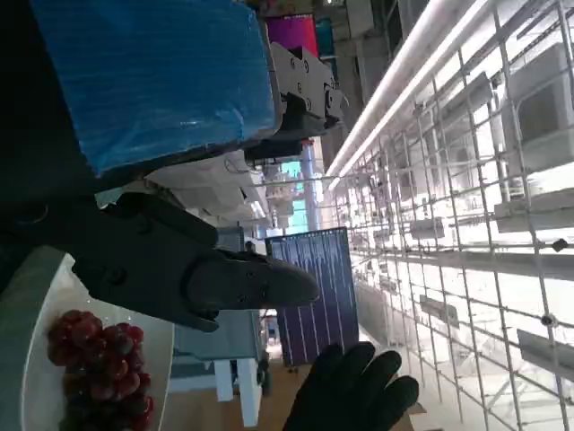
What distance separates the spot at (115, 408) from the camera in mm? Reply in plain English. -> It's roughly 311mm from the lens.
I want the one farther from the camera, the spot at (354, 19) or the spot at (233, 338). Reply in plain English. -> The spot at (354, 19), by depth.
I'm trying to figure out if the spot at (230, 338) or the spot at (98, 348) is closer to the camera. Which? Reply in plain English. -> Should be the spot at (98, 348).
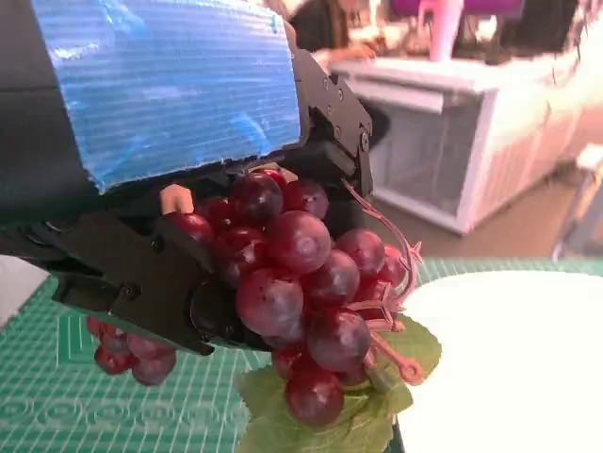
What distance separates the spot at (486, 78) from the camera in mm? Reply in plain English. -> It's roughly 1340mm from the lens.
I want the one farther from the camera, the spot at (40, 296) or the spot at (549, 404). Reply in plain English. -> The spot at (40, 296), by depth.
I'm trying to figure out if the spot at (593, 293) or the spot at (445, 25) is closer to the camera. Which? Reply in plain English. -> Should be the spot at (593, 293).
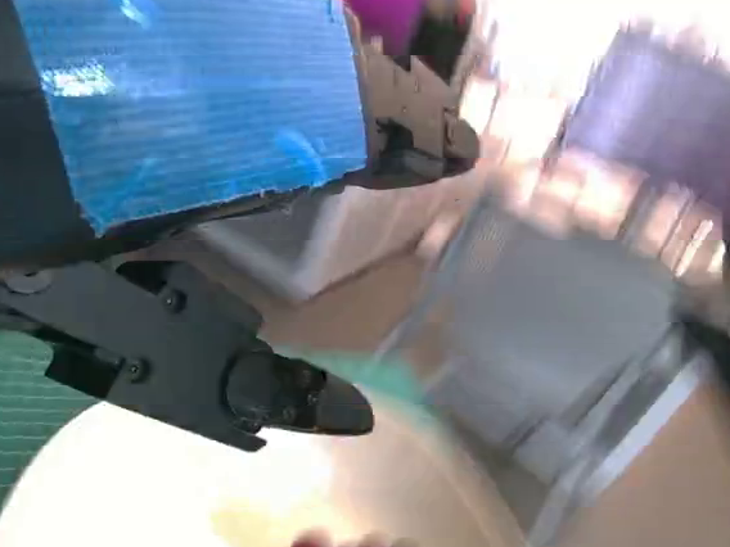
What distance separates the spot at (32, 438) from the camera in mm? Reply in plain English. -> It's roughly 279mm from the lens.
I want the one farther from the camera, the spot at (165, 510) or the spot at (323, 477). Reply in plain English. -> The spot at (323, 477), by depth.
I'm trying to figure out if the spot at (374, 509) or the spot at (621, 308) is closer to the camera. Which? Reply in plain English. -> Should be the spot at (374, 509).
